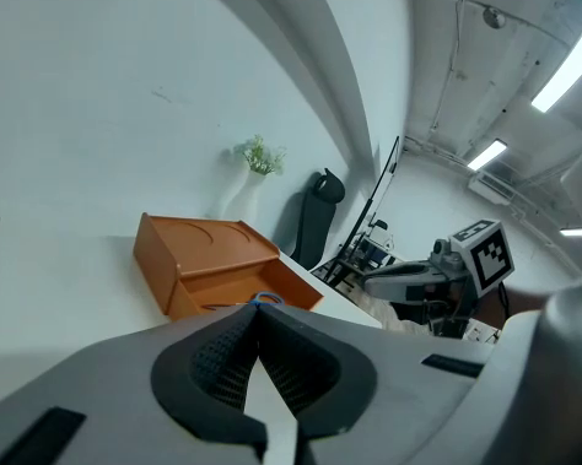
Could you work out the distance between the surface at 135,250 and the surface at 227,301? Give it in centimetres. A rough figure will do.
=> 21 cm
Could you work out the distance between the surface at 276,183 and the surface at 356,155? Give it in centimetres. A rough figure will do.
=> 126 cm
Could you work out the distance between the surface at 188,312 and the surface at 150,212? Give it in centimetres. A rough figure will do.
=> 38 cm
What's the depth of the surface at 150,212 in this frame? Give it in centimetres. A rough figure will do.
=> 43 cm
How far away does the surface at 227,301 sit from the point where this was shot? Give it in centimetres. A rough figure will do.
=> 32 cm
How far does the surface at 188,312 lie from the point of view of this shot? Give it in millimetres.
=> 210 mm
